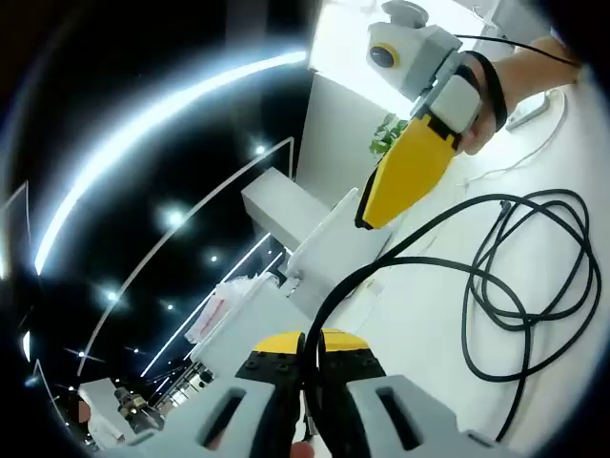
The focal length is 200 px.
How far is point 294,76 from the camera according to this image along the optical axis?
2303mm

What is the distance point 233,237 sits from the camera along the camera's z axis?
419.0 centimetres

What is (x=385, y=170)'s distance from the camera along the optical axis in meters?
0.088

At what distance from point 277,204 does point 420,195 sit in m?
3.142

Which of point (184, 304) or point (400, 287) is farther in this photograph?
point (184, 304)

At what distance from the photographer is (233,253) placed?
14.891 feet

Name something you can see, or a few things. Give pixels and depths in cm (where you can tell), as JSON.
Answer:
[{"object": "black cable", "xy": [519, 277]}, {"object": "white desk", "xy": [419, 315], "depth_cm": 23.5}]

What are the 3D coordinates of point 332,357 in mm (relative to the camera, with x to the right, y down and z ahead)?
(9, 55, 77)

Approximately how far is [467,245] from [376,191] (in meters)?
0.243

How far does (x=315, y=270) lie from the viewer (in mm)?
671

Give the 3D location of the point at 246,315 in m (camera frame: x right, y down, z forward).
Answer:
(-0.212, 0.267, 0.588)

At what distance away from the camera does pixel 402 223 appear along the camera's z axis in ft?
2.403

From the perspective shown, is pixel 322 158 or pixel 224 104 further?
pixel 322 158

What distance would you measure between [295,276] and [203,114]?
86.97 inches

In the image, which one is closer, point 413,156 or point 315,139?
point 413,156

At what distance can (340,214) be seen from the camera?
739 millimetres

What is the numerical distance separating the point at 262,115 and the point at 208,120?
88.4 centimetres

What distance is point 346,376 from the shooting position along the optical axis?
61 mm
